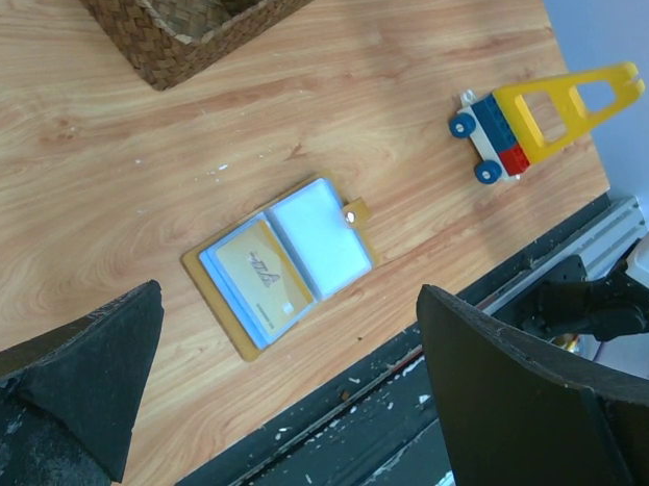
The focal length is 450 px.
**How far apart are the jaw tips and the gold card? A rough figure will do.**
228mm.

